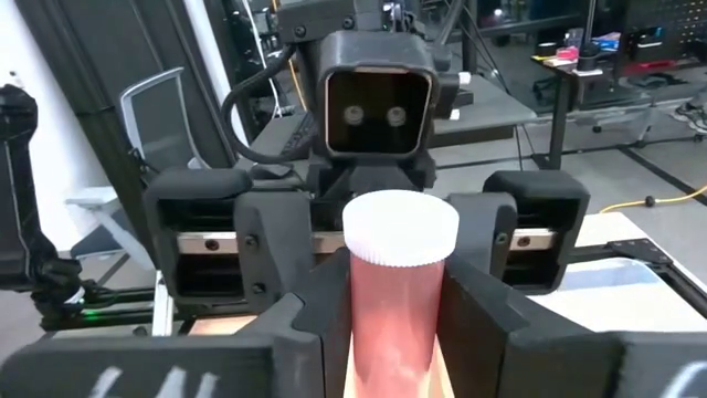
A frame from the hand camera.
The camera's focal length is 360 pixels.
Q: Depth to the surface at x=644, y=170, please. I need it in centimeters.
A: approx. 233.6 cm
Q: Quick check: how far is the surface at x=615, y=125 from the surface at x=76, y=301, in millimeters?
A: approx. 3593 mm
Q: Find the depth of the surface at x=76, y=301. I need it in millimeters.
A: approx. 616 mm
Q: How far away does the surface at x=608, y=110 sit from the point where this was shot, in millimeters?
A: approx. 3059 mm
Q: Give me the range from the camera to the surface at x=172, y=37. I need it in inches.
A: approx. 105.4 in
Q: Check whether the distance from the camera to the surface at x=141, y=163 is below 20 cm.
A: no
